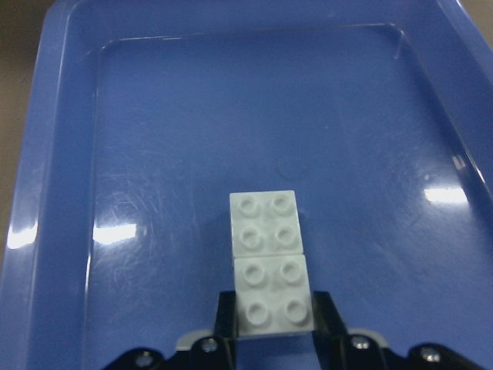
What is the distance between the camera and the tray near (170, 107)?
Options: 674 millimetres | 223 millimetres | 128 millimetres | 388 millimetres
223 millimetres
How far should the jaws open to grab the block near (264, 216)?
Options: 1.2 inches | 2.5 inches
1.2 inches
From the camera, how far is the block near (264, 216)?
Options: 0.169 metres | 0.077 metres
0.169 metres
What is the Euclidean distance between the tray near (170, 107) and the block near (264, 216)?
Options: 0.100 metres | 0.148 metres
0.100 metres
